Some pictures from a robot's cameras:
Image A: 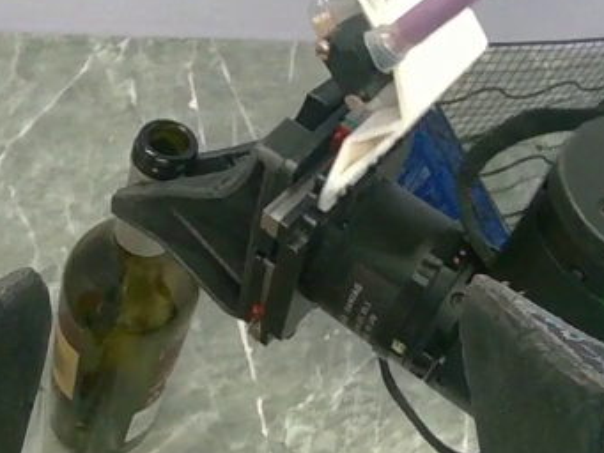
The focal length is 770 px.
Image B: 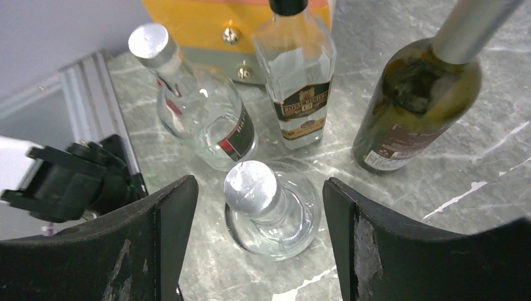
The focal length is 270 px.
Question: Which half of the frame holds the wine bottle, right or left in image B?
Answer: Right

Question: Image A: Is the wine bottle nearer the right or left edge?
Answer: Left

